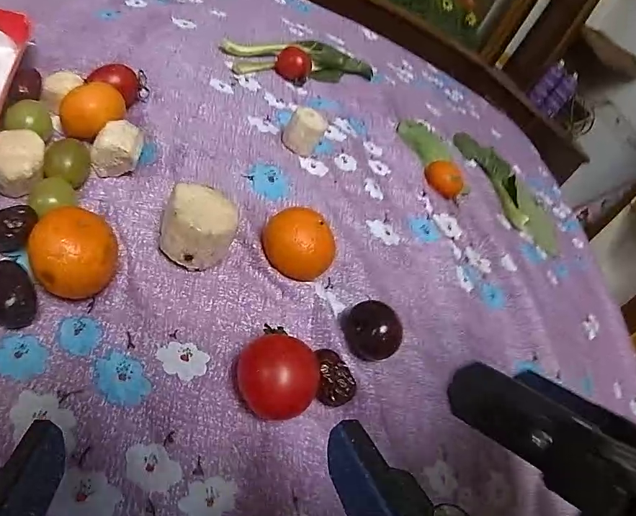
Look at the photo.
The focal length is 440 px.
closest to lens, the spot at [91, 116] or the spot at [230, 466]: spot at [230, 466]
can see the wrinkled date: yes
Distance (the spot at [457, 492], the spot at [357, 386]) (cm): 8.0
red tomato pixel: [277, 376]
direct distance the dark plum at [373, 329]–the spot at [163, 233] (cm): 10.5
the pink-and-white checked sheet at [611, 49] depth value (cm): pink-and-white checked sheet not visible
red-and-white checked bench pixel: red-and-white checked bench not visible
